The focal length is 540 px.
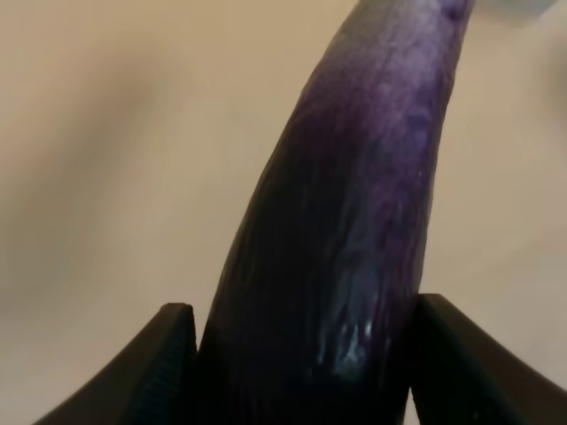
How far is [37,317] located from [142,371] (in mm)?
226

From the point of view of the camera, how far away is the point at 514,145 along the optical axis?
0.944 feet

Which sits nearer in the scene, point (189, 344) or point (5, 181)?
point (189, 344)

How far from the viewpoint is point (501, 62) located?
0.950ft

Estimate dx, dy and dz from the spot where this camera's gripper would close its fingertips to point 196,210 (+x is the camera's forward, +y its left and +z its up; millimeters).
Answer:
(161, 50, 30)

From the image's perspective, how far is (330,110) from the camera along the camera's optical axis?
10.4 cm

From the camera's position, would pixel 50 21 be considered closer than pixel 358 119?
No

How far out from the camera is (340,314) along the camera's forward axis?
0.291ft

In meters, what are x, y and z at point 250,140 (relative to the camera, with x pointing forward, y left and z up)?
(0.282, 0.019, 0.038)

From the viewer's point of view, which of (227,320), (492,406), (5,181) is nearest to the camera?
(492,406)

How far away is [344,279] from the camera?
90 millimetres

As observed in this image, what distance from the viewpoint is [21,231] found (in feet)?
0.912

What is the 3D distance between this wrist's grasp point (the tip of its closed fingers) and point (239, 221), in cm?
16.6

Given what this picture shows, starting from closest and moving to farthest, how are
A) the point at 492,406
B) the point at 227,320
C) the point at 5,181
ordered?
1. the point at 492,406
2. the point at 227,320
3. the point at 5,181

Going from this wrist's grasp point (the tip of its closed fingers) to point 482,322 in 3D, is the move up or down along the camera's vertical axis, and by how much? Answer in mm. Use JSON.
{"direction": "down", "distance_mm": 29}

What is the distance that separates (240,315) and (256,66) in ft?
0.697

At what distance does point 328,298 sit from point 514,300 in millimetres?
229

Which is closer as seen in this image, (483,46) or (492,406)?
(492,406)

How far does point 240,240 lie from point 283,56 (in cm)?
20.2

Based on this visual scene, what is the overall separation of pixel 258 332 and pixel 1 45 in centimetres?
25.8

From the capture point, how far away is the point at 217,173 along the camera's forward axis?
11.08 inches

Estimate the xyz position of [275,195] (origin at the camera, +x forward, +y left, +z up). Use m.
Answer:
(0.099, 0.002, 0.003)

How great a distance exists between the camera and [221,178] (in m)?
0.281

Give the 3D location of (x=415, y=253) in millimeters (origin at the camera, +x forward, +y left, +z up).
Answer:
(101, -24, -7)

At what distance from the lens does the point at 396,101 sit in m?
0.104

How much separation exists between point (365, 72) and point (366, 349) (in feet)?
0.175

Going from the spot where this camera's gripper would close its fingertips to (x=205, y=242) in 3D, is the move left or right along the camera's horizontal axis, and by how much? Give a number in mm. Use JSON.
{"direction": "left", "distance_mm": 46}
